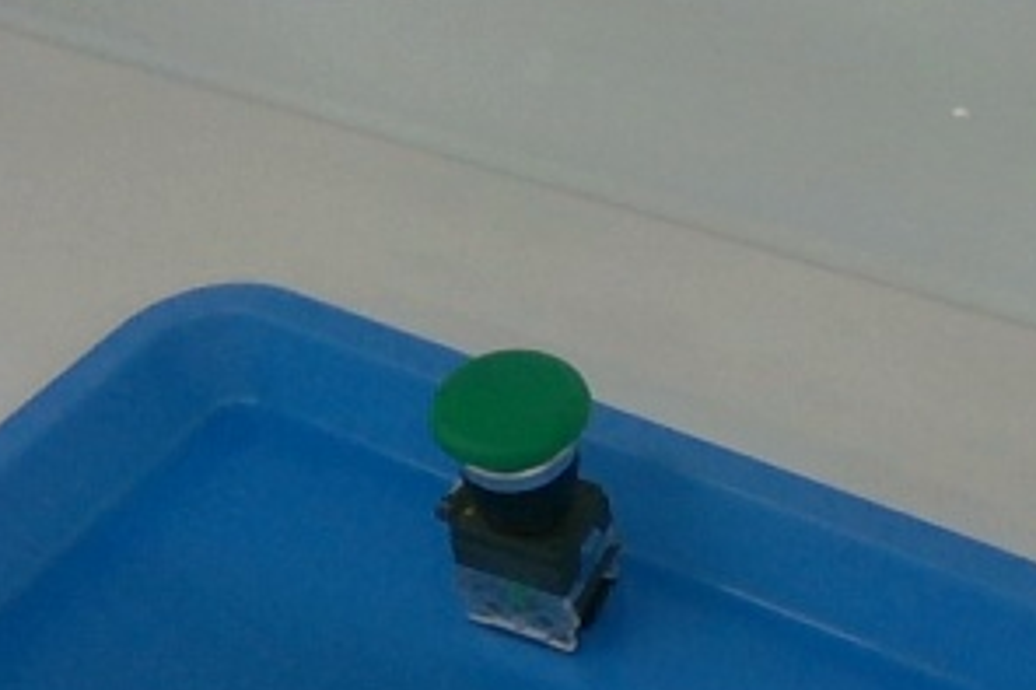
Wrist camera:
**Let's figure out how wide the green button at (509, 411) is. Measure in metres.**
0.037

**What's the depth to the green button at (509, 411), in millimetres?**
323

